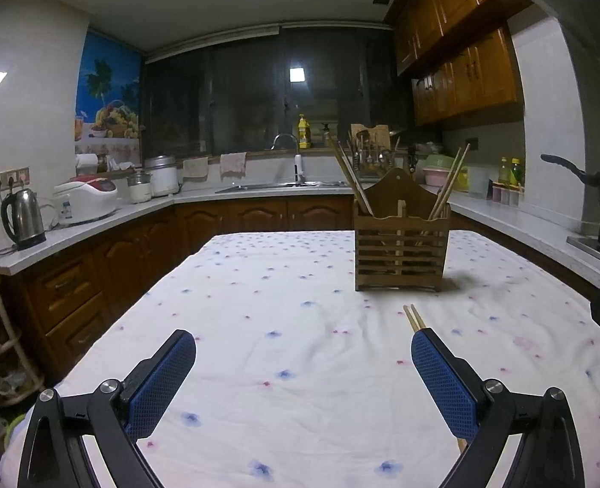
1. How far away does the rice cooker at (x=87, y=201) sit from the point where this was shot? A rough figure will do.
883 mm, roughly.
2. Checking: how far is the holder at (x=400, y=248) from my camera right now? A rough figure will do.
Somewhere near 368 mm.
3. How far does pixel (x=357, y=473) lie from the point of view of this shot? A rough figure will do.
Looks like 125 mm.
4. Distance of pixel (x=276, y=91) from camera < 1000 mm?
no
5. From this vantage point, how far off is pixel (x=489, y=354)? A rough figure will do.
Estimated at 218 mm.
6. Quick one: pixel (x=361, y=106) or pixel (x=438, y=317), which is farther out from the camera?
Pixel (x=361, y=106) is the farther one.
7. quick q: pixel (x=414, y=163) farther from cam than pixel (x=297, y=351)?
yes
